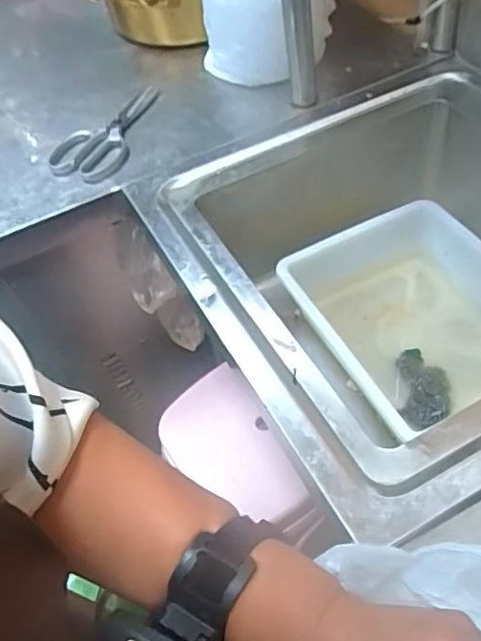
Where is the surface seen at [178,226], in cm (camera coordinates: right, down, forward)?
(-7.4, -11.3, 73.9)

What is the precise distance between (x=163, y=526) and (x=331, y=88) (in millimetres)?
797

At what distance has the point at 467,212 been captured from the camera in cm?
86.8

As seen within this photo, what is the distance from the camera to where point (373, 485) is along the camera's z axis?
45.8 centimetres

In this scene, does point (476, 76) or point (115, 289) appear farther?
point (115, 289)

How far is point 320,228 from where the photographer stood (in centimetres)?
94.2

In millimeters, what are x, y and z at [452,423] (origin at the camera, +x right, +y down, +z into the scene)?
(202, 97, 494)

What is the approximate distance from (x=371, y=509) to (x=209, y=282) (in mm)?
322

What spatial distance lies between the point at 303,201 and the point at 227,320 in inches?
13.46

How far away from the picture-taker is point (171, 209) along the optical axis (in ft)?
2.48

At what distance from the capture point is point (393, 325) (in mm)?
811

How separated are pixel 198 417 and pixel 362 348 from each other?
0.29 metres

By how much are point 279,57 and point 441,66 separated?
247mm

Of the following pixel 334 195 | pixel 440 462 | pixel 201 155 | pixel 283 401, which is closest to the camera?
pixel 440 462

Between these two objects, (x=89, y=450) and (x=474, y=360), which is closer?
(x=89, y=450)

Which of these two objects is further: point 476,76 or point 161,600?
point 476,76

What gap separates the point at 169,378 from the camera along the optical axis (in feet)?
3.33

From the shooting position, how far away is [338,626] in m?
0.24

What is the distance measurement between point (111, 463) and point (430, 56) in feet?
2.77

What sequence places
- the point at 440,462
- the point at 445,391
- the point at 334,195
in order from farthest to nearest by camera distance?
the point at 334,195, the point at 445,391, the point at 440,462

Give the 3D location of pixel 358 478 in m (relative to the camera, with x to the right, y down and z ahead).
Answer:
(0.104, 0.141, 0.464)

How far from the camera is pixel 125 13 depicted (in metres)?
1.08

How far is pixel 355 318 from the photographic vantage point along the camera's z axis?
0.83 meters
